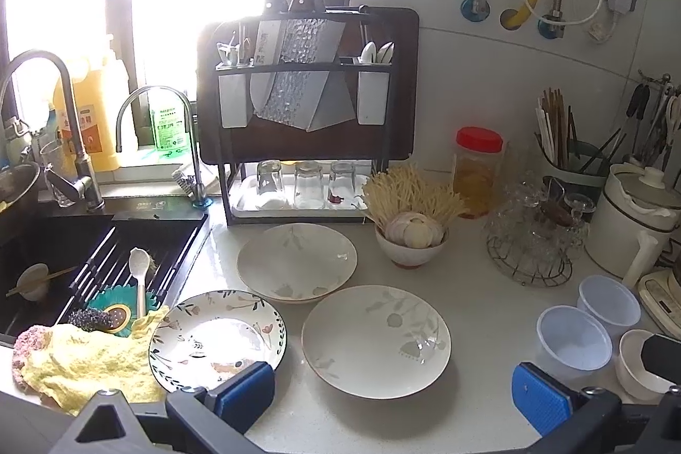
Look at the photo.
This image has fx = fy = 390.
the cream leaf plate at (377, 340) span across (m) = 0.185
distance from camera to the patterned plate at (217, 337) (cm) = 47.4
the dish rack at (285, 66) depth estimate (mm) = 509
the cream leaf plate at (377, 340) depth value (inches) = 20.0
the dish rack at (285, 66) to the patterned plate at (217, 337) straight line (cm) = 40.5
